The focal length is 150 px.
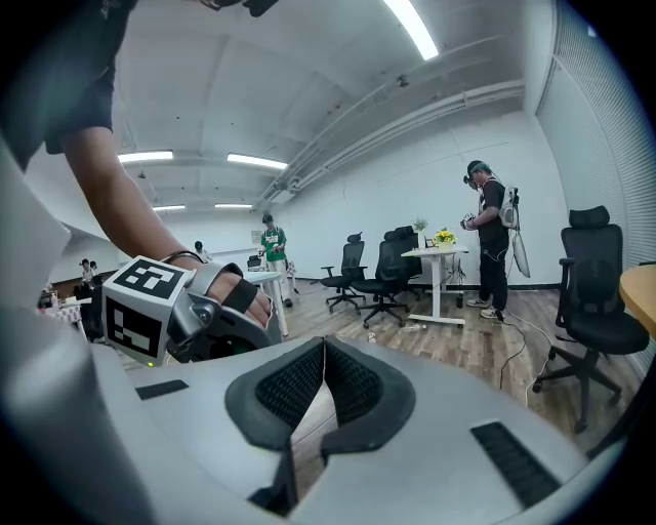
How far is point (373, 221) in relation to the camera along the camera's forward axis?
3012 mm

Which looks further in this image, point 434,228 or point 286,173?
point 286,173

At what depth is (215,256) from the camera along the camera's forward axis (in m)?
4.77

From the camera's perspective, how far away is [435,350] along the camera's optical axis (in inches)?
39.09

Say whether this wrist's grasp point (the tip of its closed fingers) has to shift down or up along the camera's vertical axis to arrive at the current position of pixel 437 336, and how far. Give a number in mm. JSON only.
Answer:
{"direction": "down", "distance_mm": 648}

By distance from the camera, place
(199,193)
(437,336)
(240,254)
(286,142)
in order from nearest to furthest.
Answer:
(437,336), (286,142), (199,193), (240,254)

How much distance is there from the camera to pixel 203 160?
103.42 inches

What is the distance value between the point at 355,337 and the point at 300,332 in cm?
64.0

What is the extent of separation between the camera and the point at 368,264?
3217 millimetres

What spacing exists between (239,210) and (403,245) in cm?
583.7

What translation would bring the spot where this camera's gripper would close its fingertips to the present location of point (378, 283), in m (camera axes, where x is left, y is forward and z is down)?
(-0.608, 1.612, 0.221)

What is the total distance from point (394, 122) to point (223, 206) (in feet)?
16.61

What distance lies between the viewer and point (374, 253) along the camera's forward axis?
3080 millimetres

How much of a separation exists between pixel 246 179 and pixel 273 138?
66.43 inches

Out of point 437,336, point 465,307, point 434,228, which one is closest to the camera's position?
point 437,336

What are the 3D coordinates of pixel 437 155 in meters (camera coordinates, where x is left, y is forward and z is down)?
(-1.800, 1.913, -1.699)

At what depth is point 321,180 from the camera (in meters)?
4.00

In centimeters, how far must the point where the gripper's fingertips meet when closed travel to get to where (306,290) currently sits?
368.7

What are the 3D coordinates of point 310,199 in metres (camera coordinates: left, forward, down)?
(0.487, 4.400, -1.790)

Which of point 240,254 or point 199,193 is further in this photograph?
point 240,254

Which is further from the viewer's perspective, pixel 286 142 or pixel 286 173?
pixel 286 173

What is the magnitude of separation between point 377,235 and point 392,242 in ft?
3.30

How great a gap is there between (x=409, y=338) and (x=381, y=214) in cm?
230.6

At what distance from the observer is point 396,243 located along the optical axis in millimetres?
1970

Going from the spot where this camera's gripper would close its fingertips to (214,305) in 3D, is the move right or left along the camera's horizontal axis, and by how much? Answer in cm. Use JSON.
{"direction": "left", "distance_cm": 9.5}

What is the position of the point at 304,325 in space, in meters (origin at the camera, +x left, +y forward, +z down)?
(0.273, 1.865, 0.836)

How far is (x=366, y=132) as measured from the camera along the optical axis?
2.57 metres
